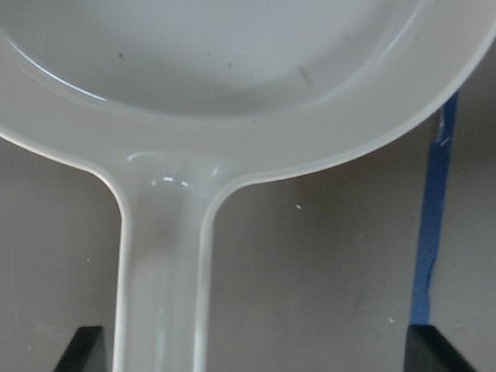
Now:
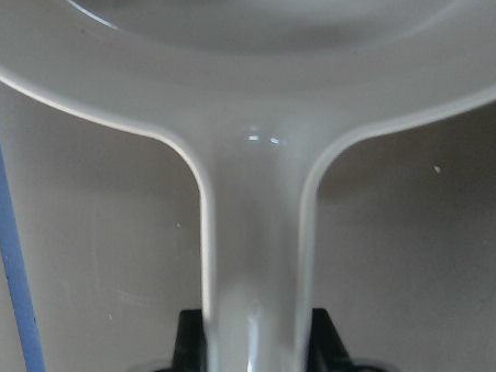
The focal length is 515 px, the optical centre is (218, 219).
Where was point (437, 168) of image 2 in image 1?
[301, 207]
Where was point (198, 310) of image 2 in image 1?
[97, 326]
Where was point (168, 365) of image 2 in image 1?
on the gripper
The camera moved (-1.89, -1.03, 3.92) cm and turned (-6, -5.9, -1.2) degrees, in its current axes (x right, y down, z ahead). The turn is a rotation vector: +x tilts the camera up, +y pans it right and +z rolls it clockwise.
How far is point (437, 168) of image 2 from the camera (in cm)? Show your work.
In image 1: (301, 207)
Lens distortion: small
Without the rotation = (301, 207) rotated by (6, 5.9, 1.2) degrees = (358, 154)
Shift in x = 358 − 437 = -79 px
Pixels from centre = 358 − 218 = 140 px
Depth = (focal length × move right − pixels from centre × move ahead) / shift = (515 × (-1.89) − 140 × 3.92) / (-79) = (-973.35 − 548.8) / (-79) = -1522.15 / (-79) = 19.3 cm
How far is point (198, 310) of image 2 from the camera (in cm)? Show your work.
In image 1: (97, 326)
Lens distortion: small
Without the rotation = (97, 326) rotated by (6, 5.9, 1.2) degrees = (152, 267)
Shift in x = 152 − 198 = -46 px
Pixels from centre = 152 − 218 = -66 px
Depth = (focal length × move right − pixels from centre × move ahead) / shift = (515 × (-1.89) − (-66) × 3.92) / (-46) = (-973.35 − (-258.72)) / (-46) = -714.63 / (-46) = 15.5 cm
